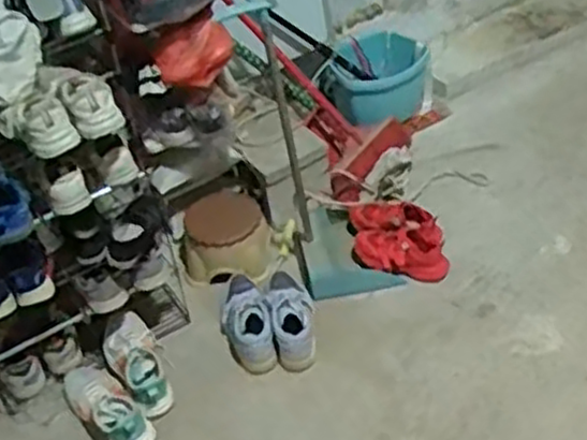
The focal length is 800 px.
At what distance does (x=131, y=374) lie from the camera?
1.817 meters

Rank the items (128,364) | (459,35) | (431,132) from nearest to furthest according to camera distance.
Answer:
(128,364), (431,132), (459,35)

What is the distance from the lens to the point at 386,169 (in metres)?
2.096

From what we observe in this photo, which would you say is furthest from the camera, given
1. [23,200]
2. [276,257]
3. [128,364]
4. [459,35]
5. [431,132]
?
[459,35]

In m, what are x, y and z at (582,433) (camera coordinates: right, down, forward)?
(0.571, 0.421, 1.551)

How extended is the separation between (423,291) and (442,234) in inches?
6.40

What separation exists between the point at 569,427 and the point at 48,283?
1.110 meters

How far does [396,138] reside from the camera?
7.438ft

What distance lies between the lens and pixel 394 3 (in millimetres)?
2633

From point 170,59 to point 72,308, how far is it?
23.59 inches

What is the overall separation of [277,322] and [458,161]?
0.792m

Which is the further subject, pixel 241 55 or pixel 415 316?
pixel 241 55

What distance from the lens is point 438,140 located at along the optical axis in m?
2.307

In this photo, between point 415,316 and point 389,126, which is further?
point 389,126

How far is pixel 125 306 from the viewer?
1.874m

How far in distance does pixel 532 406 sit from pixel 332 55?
3.913 feet

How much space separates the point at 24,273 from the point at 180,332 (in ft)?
1.512

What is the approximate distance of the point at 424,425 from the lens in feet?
5.327

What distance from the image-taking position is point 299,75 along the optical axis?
224.5 centimetres

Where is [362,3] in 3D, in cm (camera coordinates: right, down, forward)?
(21.3, -67.1, 246.3)

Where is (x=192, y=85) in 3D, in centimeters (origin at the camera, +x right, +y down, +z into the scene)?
(-23.5, -31.5, 187.2)

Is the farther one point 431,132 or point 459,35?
point 459,35

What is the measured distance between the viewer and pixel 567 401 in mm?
1613
